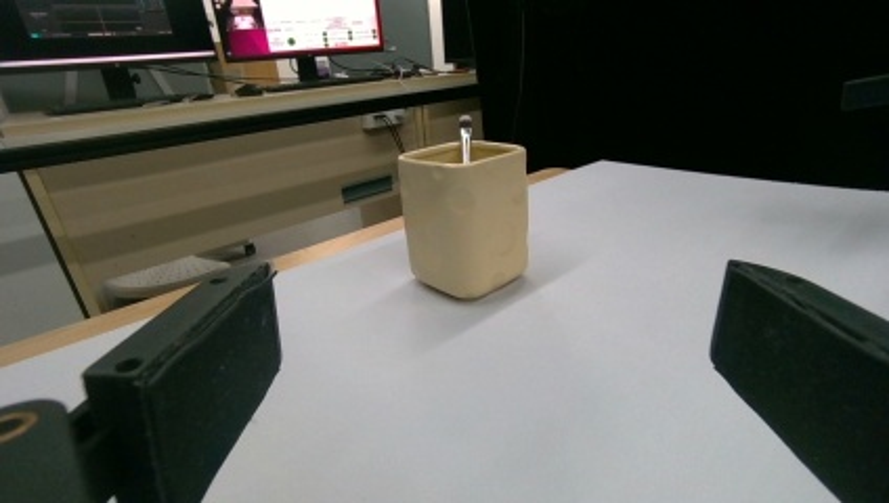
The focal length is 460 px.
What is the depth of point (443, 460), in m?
0.22
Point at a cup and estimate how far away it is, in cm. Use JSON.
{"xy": [464, 200], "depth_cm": 32.0}
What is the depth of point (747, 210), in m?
0.49
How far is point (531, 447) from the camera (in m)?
0.22
